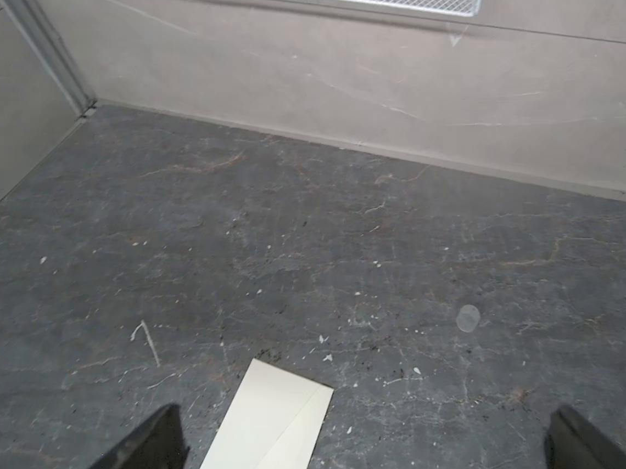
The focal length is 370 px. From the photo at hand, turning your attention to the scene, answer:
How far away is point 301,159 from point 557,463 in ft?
2.036

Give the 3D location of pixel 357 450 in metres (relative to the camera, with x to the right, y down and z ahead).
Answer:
(0.052, 0.222, 0.417)

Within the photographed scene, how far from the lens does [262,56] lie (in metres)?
0.631

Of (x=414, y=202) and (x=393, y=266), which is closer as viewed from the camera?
(x=393, y=266)

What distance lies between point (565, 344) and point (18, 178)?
0.937 m

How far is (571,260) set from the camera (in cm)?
49.8

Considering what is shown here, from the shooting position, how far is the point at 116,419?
475 millimetres

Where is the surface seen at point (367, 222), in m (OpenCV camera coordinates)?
(0.088, -0.019, 0.581)

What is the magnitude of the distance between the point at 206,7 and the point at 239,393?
1.771 feet

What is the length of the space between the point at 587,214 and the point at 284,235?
487 mm

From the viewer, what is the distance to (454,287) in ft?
1.645

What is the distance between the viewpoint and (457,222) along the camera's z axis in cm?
55.8

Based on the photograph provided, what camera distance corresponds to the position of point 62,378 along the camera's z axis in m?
0.512

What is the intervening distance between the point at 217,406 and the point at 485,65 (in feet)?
1.822

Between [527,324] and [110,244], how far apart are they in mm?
618

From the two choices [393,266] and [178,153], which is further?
[178,153]

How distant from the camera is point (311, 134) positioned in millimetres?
709

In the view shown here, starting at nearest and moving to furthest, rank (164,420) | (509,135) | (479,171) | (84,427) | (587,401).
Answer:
(164,420) → (587,401) → (84,427) → (509,135) → (479,171)

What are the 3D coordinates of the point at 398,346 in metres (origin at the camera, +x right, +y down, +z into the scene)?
(0.111, 0.134, 0.469)

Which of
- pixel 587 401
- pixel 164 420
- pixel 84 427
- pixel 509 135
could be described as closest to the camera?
pixel 164 420

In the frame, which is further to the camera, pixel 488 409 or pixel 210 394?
pixel 210 394

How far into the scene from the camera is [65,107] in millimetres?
846

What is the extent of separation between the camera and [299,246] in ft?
1.873
